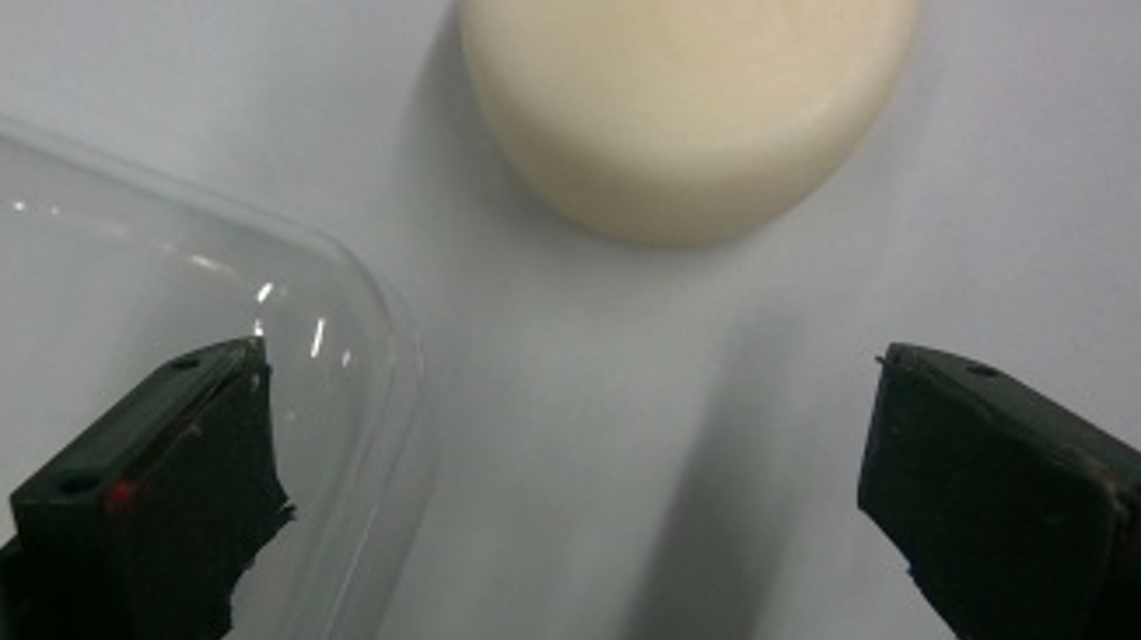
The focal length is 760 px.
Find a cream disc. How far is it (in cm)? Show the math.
Position in the image: (687, 61)
Endpoints: (474, 92), (887, 92)
Size in the image = 887 - 474 = 413 px
Actual size ≈ 5.5 cm
Distance from the camera = focal length * actual size / size in the image = 760 * 5.5 / 413 = 10.1 cm
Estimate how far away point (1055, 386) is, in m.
0.126
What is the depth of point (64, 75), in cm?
15.3
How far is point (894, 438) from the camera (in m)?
0.088
